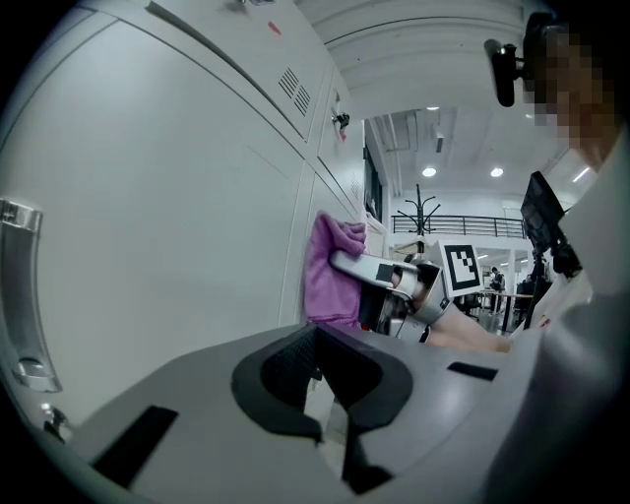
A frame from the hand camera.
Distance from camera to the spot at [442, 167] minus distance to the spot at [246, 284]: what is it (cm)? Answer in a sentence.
The distance from the camera to the spot at [442, 167] exceeds that to the spot at [246, 284] by 358.7 cm.
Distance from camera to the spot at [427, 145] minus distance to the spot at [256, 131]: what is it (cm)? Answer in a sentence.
The distance from the camera to the spot at [427, 145] exceeds that to the spot at [256, 131] by 307.4 cm.
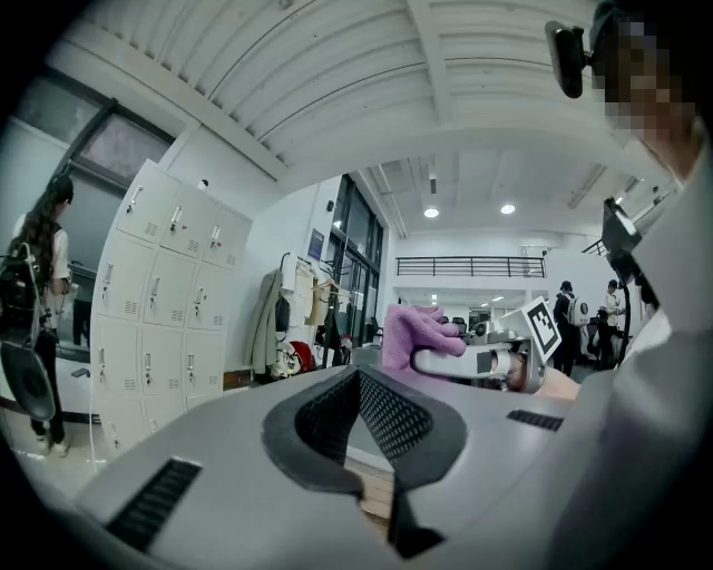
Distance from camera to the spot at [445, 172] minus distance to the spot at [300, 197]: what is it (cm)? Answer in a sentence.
The distance from the camera to the spot at [445, 172] exceeds that to the spot at [300, 197] by 134.4 cm.
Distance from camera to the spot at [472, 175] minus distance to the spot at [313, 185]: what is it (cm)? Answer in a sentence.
The distance from the camera to the spot at [472, 175] exceeds that to the spot at [313, 185] by 90.7 cm.
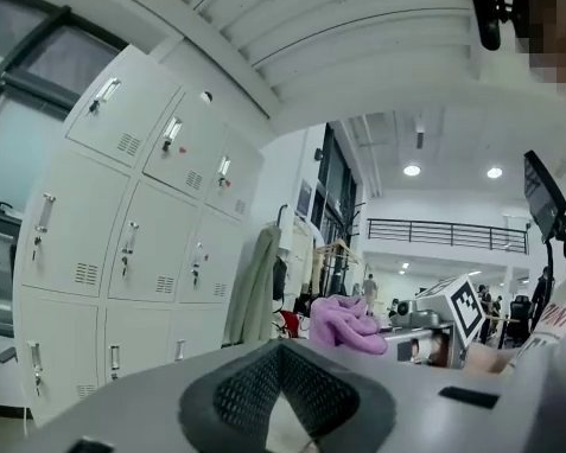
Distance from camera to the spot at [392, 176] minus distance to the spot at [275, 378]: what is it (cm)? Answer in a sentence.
The distance from the camera to the spot at [392, 176] exceeds that to the spot at [275, 378] by 528.3 cm.
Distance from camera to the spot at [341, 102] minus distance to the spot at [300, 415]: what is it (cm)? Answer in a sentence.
The distance from the camera to the spot at [341, 102] exceeds that to the spot at [300, 415] by 137.9 cm.
